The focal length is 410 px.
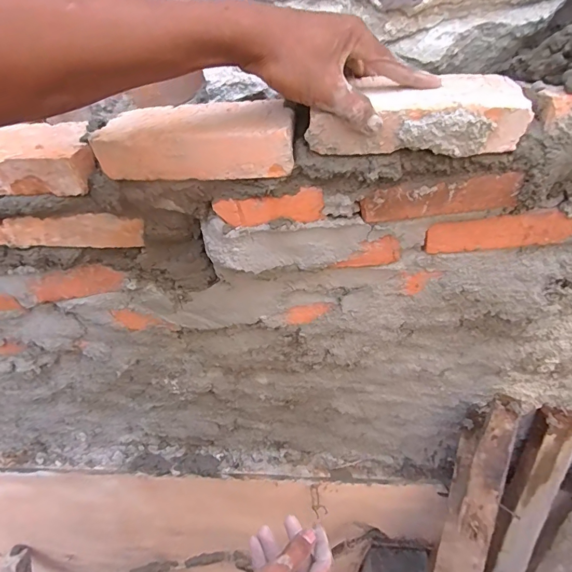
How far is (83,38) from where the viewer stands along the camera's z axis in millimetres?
254

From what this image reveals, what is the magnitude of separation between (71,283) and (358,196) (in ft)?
1.162

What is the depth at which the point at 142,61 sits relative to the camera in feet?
0.924

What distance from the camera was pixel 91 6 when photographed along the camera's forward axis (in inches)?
9.94

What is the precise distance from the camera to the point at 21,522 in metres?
0.867

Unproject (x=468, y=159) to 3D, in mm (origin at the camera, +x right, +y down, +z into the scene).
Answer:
(159, -111, 356)

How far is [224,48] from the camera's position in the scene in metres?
0.299

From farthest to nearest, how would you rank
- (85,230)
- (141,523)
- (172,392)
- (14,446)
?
(141,523), (14,446), (172,392), (85,230)

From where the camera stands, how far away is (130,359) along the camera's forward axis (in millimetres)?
577

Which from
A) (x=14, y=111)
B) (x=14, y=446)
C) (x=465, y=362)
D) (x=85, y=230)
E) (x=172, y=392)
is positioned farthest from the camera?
(x=14, y=446)

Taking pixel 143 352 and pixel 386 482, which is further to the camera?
pixel 386 482

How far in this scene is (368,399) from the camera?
2.096 feet

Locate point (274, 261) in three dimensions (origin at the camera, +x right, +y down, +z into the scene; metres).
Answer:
(-0.013, -0.027, 0.443)

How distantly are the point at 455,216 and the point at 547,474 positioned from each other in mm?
495

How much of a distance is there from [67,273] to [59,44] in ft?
0.970

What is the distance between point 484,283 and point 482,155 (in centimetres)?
16.1

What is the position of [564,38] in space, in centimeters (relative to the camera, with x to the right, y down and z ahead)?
(23.3, -20.7, 34.2)

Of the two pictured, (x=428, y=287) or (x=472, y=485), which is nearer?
(x=428, y=287)

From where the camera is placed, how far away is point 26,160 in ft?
1.269

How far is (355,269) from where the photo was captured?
1.502 feet

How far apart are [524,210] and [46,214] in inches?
18.99

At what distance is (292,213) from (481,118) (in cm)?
18.1
